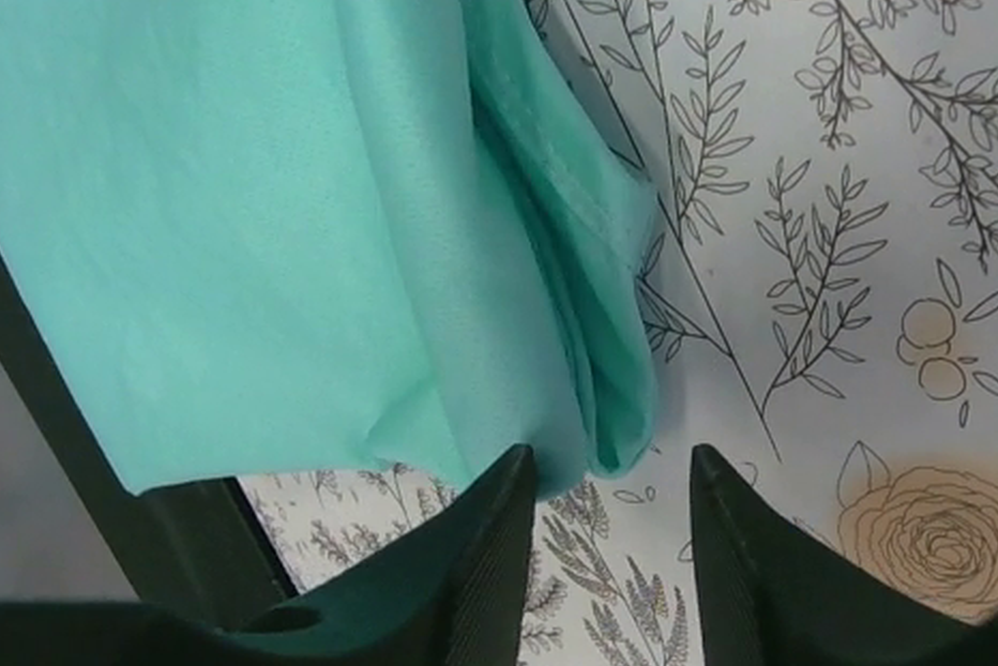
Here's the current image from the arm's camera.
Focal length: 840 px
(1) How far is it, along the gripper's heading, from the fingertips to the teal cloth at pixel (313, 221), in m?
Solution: The teal cloth at pixel (313, 221): 0.047 m.
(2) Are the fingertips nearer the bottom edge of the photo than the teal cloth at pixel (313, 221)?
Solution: Yes.
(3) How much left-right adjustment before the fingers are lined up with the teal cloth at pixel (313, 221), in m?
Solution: Looks like 0.060 m left.
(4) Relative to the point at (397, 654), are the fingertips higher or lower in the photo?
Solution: The fingertips are higher in the photo.
